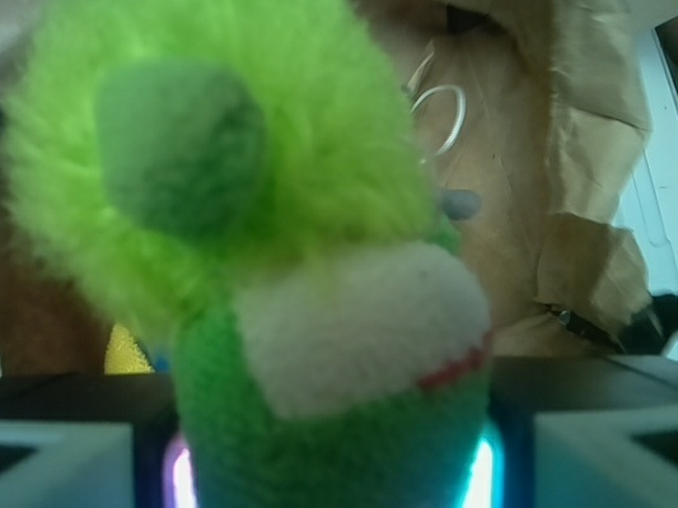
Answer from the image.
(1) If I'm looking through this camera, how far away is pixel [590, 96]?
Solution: 13.1 cm
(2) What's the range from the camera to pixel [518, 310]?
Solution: 22.7 cm
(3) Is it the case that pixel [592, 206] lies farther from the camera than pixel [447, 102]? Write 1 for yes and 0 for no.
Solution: 0
